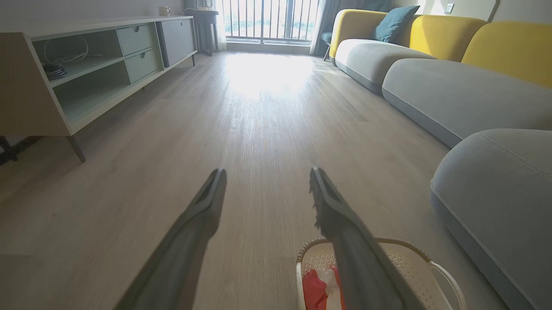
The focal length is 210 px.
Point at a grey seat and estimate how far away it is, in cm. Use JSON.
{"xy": [491, 182], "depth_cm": 49.5}
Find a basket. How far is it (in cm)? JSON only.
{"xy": [412, 263], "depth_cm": 46.2}
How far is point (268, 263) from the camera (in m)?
0.575
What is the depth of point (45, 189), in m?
0.755
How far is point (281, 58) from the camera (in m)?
2.999
